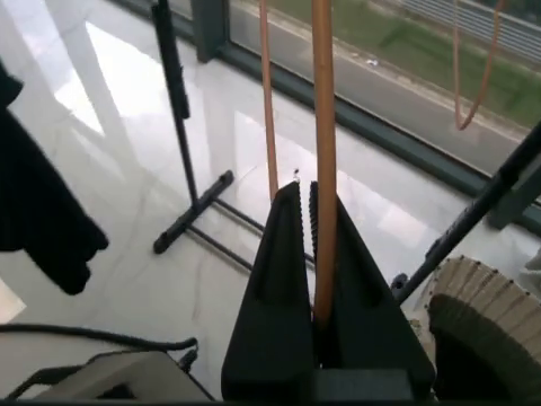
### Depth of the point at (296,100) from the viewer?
1.71 m

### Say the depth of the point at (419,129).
1.51 m

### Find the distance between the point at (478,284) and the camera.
0.83 m

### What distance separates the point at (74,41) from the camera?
1.88 m

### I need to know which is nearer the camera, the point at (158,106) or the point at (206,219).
the point at (206,219)

